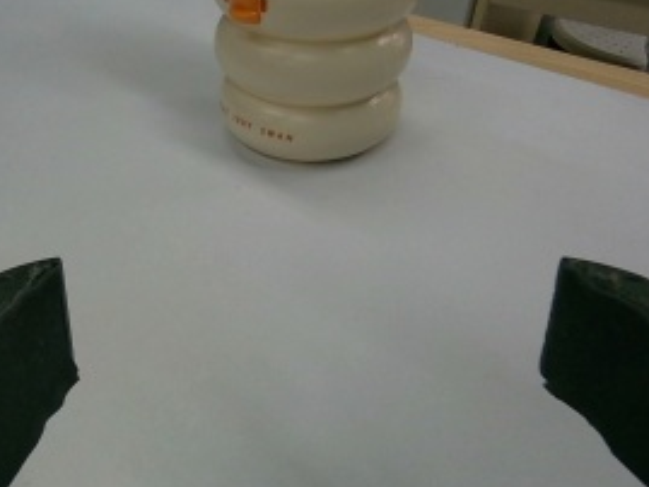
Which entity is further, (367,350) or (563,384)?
(367,350)

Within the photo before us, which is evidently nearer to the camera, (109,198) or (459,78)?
(109,198)

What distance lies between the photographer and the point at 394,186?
272 mm

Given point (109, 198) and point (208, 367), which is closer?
point (208, 367)

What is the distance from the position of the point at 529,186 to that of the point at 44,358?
0.255 metres

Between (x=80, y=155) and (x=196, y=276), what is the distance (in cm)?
12.0

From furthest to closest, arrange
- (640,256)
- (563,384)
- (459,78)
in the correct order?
1. (459,78)
2. (640,256)
3. (563,384)

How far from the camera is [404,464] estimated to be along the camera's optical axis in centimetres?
16.5

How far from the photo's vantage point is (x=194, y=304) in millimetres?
205

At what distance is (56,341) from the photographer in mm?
80

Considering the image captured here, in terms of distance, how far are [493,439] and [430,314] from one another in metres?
0.053

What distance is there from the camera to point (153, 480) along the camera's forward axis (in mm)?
153

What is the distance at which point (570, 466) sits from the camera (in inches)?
6.68

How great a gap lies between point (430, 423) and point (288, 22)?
0.566 ft

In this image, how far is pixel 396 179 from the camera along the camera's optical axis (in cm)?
27.7

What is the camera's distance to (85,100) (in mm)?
324

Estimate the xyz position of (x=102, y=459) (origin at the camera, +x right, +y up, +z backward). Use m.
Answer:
(-0.069, -0.067, -0.155)

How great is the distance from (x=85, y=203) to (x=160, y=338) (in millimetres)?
96

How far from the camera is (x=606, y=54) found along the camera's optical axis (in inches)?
67.83

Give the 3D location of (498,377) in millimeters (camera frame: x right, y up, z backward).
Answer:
(60, -47, -192)

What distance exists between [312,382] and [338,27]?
0.153m

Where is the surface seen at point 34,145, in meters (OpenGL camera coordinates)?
(-0.166, 0.056, -0.282)

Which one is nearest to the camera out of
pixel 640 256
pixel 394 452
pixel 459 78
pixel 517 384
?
pixel 394 452
